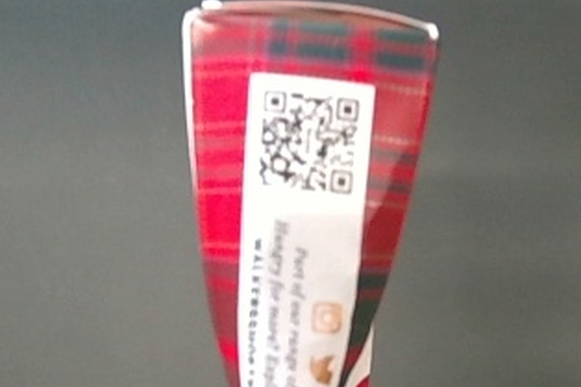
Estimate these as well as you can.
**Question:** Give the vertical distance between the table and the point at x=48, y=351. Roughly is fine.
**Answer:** 0 cm

